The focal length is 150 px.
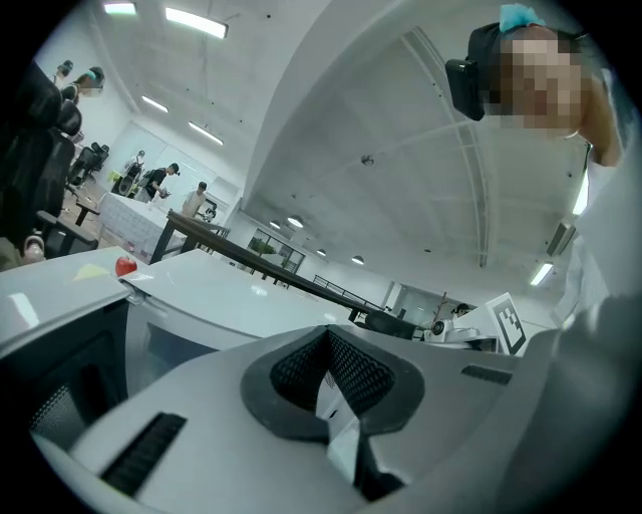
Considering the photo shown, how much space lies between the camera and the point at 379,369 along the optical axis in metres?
0.062

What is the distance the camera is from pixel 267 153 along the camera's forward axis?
5.729 feet

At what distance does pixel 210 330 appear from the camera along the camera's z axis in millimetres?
105

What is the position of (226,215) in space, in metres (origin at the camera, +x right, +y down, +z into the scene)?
(-2.869, -1.163, 3.992)

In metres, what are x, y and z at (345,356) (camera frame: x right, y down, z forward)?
(0.014, 0.065, 0.085)

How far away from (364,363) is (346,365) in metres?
0.018

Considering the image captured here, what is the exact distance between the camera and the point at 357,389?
7.2cm

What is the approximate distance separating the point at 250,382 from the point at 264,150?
2.301 m

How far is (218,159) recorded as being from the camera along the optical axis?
3.605 metres

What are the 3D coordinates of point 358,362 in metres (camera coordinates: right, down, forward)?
(0.020, 0.062, 0.075)

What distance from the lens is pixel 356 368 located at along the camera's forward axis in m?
0.076

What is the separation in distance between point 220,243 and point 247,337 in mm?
719

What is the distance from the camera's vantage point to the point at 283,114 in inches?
42.32

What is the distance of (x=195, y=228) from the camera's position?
61.6 cm

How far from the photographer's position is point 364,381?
0.225 feet
